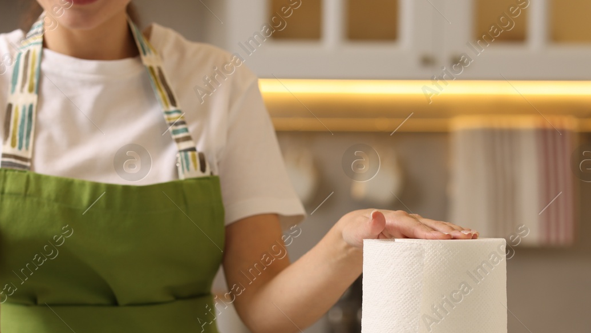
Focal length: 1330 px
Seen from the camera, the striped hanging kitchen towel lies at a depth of 2.22 meters.
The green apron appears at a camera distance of 1.37 meters.
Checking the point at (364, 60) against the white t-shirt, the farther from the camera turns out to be the point at (364, 60).
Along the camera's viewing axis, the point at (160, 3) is 2.19 meters out.
